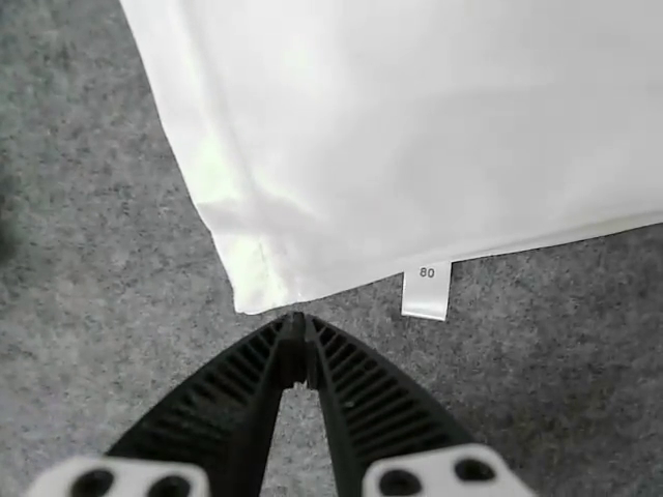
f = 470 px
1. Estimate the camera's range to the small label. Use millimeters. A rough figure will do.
157 millimeters
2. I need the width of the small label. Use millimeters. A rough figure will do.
15 millimeters
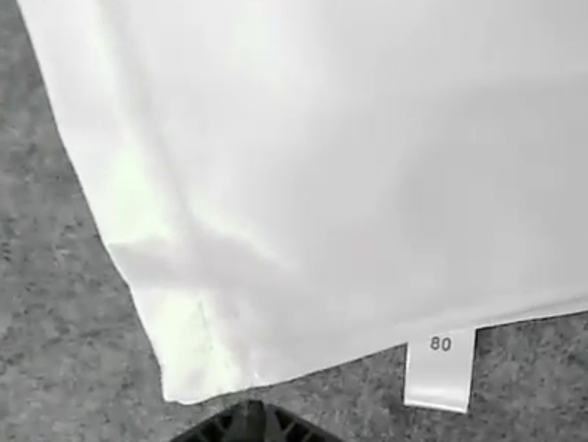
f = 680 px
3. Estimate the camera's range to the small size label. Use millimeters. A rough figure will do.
157 millimeters
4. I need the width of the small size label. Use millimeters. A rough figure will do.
15 millimeters
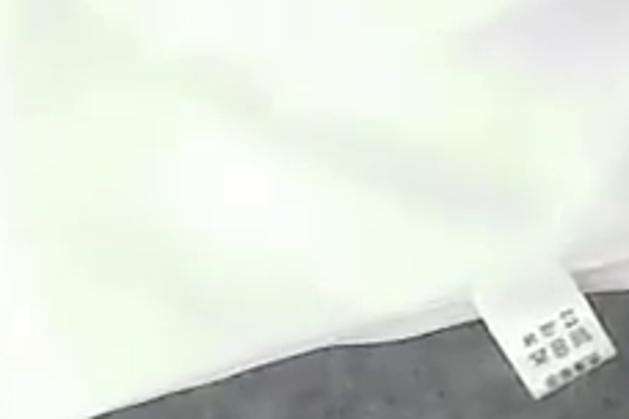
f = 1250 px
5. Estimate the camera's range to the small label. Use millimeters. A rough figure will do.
182 millimeters
